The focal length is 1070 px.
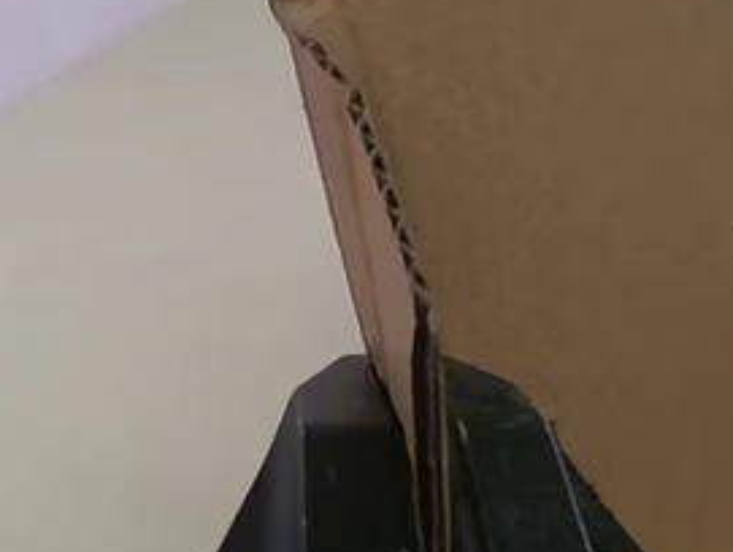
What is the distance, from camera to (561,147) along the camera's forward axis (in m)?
0.119

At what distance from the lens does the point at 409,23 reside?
3.75 inches

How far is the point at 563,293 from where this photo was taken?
4.75 inches

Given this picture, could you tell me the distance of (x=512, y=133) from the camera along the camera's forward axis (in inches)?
4.38

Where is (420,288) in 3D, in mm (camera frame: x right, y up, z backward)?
(4, -1, -80)

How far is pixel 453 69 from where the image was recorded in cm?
10.2

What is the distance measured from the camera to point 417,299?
7.9 cm

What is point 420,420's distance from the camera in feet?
0.251

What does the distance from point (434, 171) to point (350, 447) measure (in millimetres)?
34

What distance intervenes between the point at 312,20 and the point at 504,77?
3.0cm

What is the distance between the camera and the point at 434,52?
0.099 m

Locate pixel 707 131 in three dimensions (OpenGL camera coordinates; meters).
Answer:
(0.046, 0.020, -0.149)

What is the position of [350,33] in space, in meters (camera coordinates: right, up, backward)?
(-0.001, 0.020, -0.089)

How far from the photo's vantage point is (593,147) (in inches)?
4.93
